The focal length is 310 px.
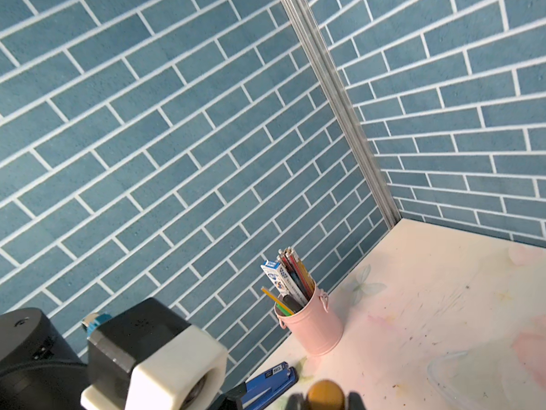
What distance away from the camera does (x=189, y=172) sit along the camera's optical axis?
2.055 feet

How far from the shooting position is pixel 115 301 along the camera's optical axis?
59.9 cm

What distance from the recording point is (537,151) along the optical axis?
40.7 centimetres

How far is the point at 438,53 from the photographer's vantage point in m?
0.460

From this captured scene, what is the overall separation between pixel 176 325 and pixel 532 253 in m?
0.593

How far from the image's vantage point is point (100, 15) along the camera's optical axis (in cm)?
55.3

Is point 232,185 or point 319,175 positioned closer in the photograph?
point 232,185

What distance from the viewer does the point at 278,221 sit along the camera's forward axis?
70.7 cm

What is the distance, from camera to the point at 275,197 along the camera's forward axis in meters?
0.698

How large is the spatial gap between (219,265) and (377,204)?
0.433 meters

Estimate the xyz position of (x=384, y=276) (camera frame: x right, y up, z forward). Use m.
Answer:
(0.248, -0.148, 0.642)

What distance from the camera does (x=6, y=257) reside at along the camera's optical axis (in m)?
0.538

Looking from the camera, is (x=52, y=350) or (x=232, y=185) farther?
(x=232, y=185)

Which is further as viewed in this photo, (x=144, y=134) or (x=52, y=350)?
(x=144, y=134)

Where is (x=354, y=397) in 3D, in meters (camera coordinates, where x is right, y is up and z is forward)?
(0.024, -0.053, 0.084)

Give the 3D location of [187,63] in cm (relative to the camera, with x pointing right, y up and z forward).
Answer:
(-14.8, 23.5, 60.6)

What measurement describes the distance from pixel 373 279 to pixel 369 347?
165 mm

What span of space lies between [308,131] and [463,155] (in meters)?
0.330

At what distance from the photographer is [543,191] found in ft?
1.406

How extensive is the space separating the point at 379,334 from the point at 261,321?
11.23 inches

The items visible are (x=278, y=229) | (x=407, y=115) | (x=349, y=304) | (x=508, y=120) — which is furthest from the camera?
(x=278, y=229)

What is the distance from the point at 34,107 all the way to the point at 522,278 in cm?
80.5

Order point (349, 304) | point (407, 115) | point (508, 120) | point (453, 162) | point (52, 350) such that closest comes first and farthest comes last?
1. point (52, 350)
2. point (508, 120)
3. point (453, 162)
4. point (407, 115)
5. point (349, 304)
